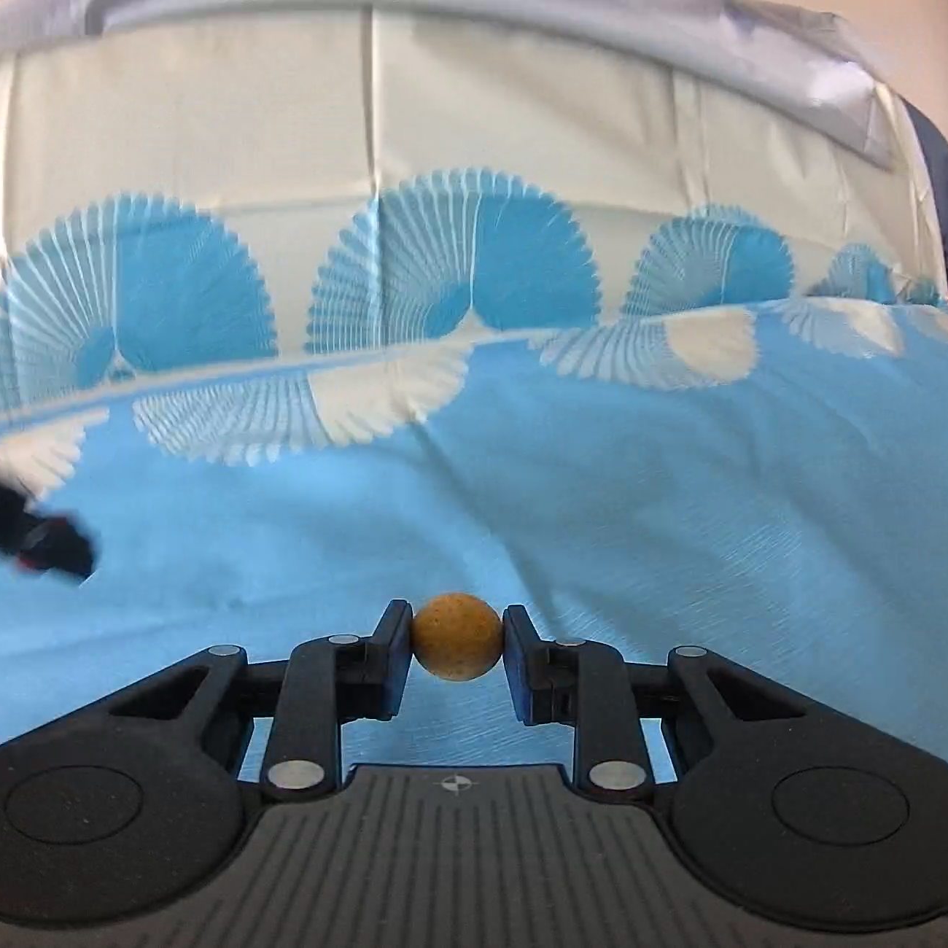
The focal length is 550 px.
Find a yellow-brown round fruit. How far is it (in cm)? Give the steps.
Location: (456, 633)
Endpoints: (457, 593), (457, 681)
Size in pixels = 681 - 593 = 88 px
Real size: about 2.1 cm
Distance = focal length * real size / size in pixels = 550 * 2.1 / 88 = 13.1 cm
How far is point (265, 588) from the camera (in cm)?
23.2
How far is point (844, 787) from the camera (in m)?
0.04
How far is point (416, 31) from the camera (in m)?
0.34
